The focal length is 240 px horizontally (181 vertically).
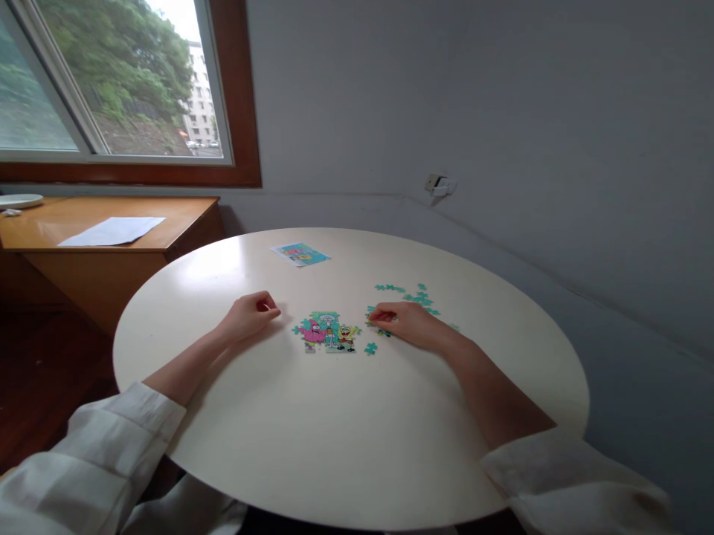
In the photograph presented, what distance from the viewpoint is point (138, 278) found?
62.3 centimetres

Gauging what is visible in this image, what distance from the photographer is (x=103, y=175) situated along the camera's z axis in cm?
99.3

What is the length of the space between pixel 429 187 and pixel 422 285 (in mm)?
931

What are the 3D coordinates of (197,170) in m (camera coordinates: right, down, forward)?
(-0.821, -0.673, 1.088)

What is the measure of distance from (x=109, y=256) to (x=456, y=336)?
88.0 cm

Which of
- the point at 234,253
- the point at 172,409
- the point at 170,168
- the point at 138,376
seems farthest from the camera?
the point at 170,168

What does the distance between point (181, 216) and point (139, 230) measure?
0.19 meters

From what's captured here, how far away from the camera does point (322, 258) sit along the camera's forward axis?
1.993ft

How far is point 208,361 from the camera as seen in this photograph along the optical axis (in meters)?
0.26

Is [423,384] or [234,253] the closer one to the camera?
[423,384]

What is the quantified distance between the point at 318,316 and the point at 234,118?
1.27 metres

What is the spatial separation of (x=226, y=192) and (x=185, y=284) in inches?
41.48

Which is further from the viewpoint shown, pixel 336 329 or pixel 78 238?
pixel 78 238

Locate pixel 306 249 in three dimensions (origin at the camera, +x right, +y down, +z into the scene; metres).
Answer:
(-0.138, -0.066, 0.638)

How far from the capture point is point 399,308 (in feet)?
1.20

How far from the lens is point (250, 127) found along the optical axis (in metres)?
1.04

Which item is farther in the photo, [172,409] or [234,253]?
[234,253]

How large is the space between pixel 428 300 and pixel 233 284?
1.299 ft

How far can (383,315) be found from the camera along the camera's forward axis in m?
0.40

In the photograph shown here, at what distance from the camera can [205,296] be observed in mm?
403

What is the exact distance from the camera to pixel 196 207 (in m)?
0.95

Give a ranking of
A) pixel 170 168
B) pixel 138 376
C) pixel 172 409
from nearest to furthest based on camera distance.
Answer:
1. pixel 172 409
2. pixel 138 376
3. pixel 170 168

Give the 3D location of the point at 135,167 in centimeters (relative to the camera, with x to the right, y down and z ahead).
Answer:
(-113.0, -69.8, 101.1)
